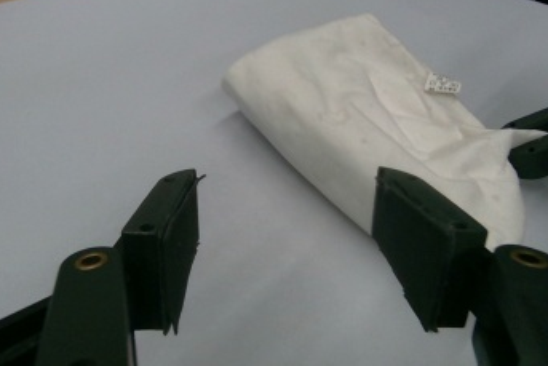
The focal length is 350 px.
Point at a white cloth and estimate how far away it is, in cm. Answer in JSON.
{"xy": [326, 88], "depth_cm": 19.3}
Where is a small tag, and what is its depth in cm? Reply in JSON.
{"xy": [438, 83], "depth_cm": 21.4}
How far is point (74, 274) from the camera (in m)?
0.062
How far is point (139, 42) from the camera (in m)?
0.297
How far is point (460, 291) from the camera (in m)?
0.069
